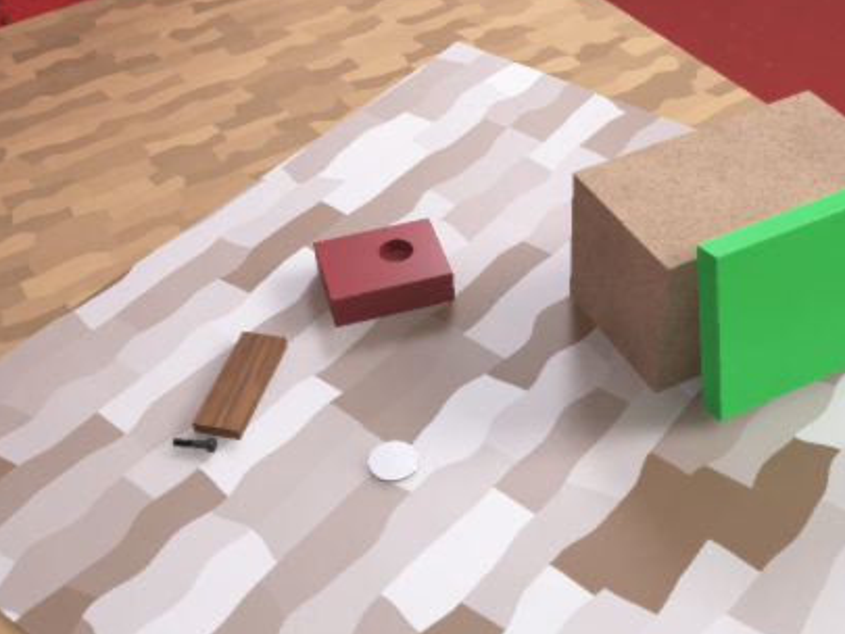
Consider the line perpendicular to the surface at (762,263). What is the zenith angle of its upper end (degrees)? ~77°.
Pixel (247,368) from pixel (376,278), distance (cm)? ~8.0 centimetres.
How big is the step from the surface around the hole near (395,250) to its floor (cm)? ~0.7 centimetres.
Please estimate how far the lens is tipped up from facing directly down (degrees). ~47°.
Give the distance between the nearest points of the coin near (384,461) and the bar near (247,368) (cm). ~6.3 centimetres.
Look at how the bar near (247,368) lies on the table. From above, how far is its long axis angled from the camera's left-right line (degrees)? ~74°.
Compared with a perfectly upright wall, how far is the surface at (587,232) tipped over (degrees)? ~0°.
